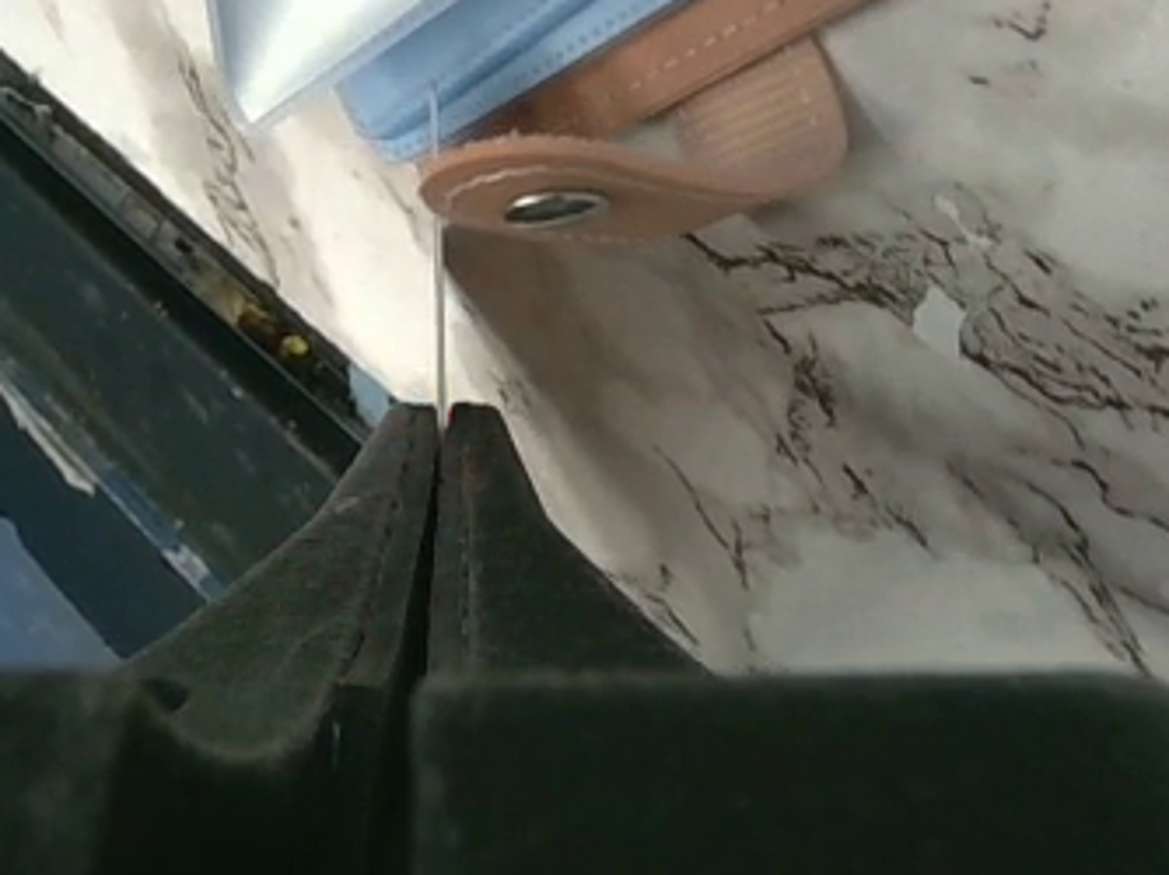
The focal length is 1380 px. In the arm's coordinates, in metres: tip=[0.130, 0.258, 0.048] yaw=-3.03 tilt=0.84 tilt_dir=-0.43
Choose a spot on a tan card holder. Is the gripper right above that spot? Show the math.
Tan card holder: at (726, 68)
Where the gripper would land: (660, 306)
Offset right in the picture: about 0.013 m
Offset up in the picture: about 0.037 m
Picture right, in the arm's axes = (cos(yaw), sin(yaw)) = (cos(-3.03), sin(-3.03)) = (-0.994, -0.111)
Picture up, in the arm's axes = (-sin(yaw), cos(yaw)) = (0.111, -0.994)
Move = offset right * picture right + offset up * picture up = 0.013 * (-0.994, -0.111) + 0.037 * (0.111, -0.994) = (-0.009, -0.038) m
New position = tip + move = (0.130, 0.258) + (-0.009, -0.038) = (0.121, 0.220) m
Distance to move = sqrt((-0.009)^2 + (-0.038)^2) = 0.039 m
Lined up (within 0.02 m)? 0.039 >= 0.02, so no
